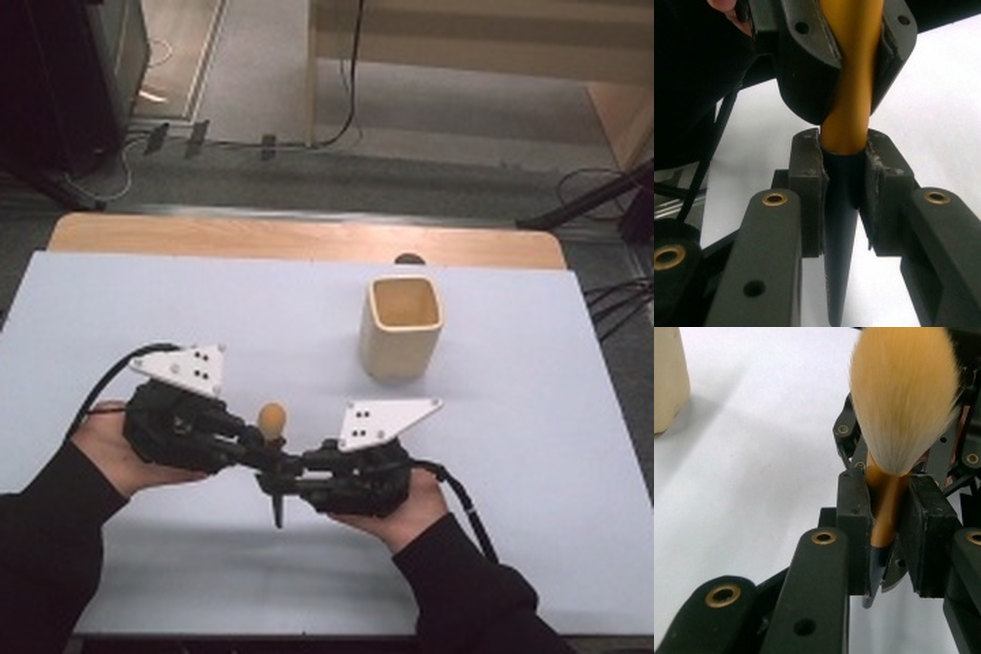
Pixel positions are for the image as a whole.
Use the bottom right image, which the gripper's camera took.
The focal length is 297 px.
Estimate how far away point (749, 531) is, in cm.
23.9
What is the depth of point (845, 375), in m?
0.388
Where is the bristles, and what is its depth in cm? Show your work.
Pixel: (902, 394)
Edge pixels: (852, 401), (955, 401)
Size in the image = 955 - 852 = 103 px
True size ≈ 2.8 cm
Depth = focal length × true size / size in the image = 297 × 2.8 / 103 = 8.1 cm
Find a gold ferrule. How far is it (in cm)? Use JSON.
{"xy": [885, 511], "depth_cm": 10.3}
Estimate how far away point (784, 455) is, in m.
0.290
